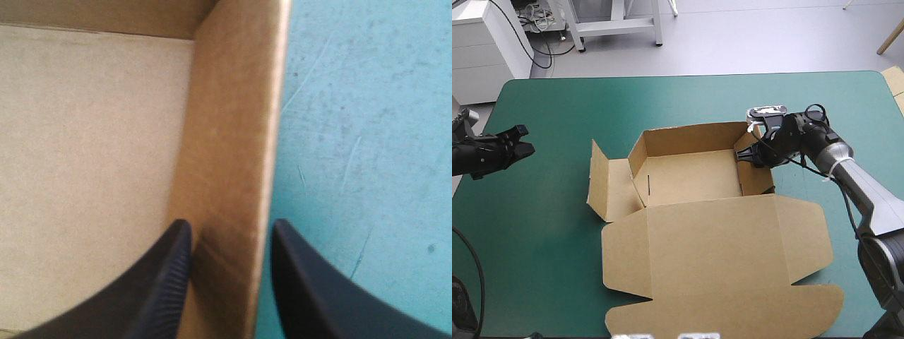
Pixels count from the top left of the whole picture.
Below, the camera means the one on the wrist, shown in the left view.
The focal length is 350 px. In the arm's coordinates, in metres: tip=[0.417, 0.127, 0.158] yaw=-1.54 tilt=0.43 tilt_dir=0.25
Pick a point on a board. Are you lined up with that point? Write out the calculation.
Board: at (374, 141)
Where the gripper would land: (240, 217)
Gap right in the picture ≈ 0.071 m
Gap up in the picture ≈ 0.043 m
Picture right, in the arm's axes = (cos(yaw), sin(yaw)) = (cos(-1.54), sin(-1.54)) = (0.031, -1.000)
Picture up, in the arm's axes = (-sin(yaw), cos(yaw)) = (1.000, 0.031)
Move = gap right × picture right + gap up × picture up = 0.071 × (0.031, -1.000) + 0.043 × (1.000, 0.031) = (0.045, -0.070) m
Target = tip + move = (0.417, 0.127) + (0.045, -0.070) = (0.462, 0.057) m
Distance to move = √(0.045² + (-0.070)²) = 0.083 m
Lined up (within 0.02 m)? 0.083 ≥ 0.02, so no
